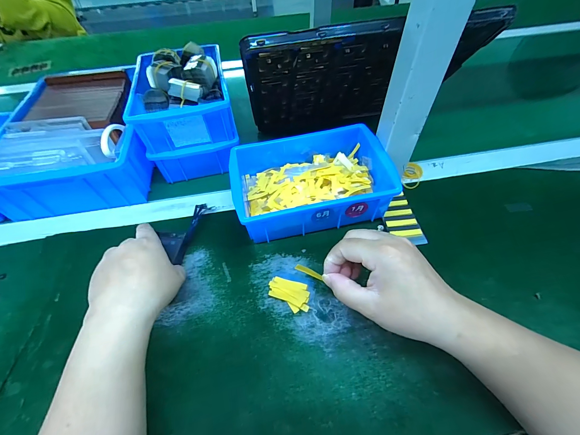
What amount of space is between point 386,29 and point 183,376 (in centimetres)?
40.3

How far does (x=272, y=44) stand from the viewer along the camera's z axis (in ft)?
0.897

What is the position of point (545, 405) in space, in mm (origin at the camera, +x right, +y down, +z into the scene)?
(182, 133, 192)

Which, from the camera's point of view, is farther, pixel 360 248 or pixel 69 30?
pixel 69 30

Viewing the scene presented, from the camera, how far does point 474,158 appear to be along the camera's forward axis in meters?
0.438

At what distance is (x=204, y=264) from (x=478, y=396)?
1.029 ft

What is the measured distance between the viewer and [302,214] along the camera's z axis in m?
0.325

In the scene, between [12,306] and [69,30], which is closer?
[12,306]

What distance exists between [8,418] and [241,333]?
8.76 inches

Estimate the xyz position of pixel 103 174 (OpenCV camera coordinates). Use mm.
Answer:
(-244, -56, 354)

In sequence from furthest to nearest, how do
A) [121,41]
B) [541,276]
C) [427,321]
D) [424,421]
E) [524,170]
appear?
[121,41] > [524,170] > [541,276] > [424,421] > [427,321]

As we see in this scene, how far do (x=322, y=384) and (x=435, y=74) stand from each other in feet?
1.087

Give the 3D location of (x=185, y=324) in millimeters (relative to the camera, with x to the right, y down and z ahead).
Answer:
(-115, 117, 297)

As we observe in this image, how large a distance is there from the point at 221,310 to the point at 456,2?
370 millimetres

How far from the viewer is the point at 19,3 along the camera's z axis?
84.7 cm

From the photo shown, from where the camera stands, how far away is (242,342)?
0.925ft

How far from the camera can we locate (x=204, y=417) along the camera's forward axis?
0.806 feet

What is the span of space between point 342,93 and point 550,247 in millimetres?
348

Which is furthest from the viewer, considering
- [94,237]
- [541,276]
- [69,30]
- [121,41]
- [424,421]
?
[69,30]

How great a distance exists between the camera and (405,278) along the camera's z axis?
0.202 metres

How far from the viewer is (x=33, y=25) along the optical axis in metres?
0.904

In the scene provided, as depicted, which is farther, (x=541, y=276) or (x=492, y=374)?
(x=541, y=276)

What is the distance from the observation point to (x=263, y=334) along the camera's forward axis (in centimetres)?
28.7
